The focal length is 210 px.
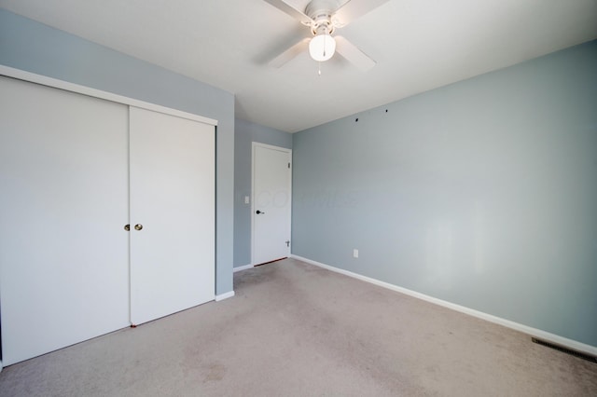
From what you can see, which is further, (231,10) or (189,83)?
(189,83)

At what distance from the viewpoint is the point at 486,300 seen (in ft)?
7.00

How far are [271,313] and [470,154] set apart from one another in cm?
266

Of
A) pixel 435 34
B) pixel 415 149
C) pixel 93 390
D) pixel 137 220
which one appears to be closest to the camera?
pixel 93 390

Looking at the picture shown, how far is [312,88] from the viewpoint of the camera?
7.93ft

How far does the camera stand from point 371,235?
3.02 m

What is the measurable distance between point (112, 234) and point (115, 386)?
112 cm

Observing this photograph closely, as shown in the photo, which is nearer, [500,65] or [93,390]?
[93,390]

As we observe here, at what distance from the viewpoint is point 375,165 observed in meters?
2.98

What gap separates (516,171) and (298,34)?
7.58 feet

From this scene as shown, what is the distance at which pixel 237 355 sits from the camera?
1632mm

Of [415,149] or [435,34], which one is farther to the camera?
[415,149]

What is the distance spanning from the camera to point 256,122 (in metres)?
3.61

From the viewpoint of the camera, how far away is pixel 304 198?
13.0ft

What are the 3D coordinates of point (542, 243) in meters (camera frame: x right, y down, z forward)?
(2.16, 0.40, 1.88)

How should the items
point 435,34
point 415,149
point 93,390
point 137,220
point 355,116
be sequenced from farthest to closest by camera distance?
point 355,116, point 415,149, point 137,220, point 435,34, point 93,390

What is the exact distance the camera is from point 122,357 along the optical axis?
5.24 feet

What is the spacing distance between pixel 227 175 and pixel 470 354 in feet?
9.15

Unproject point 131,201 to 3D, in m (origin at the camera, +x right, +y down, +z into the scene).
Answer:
(-1.52, 0.03, 1.92)

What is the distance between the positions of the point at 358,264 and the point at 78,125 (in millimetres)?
3412

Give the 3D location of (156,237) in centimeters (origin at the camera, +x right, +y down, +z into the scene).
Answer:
(-138, 38, 207)

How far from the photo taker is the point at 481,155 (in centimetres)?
216

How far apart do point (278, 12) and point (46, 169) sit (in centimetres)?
205
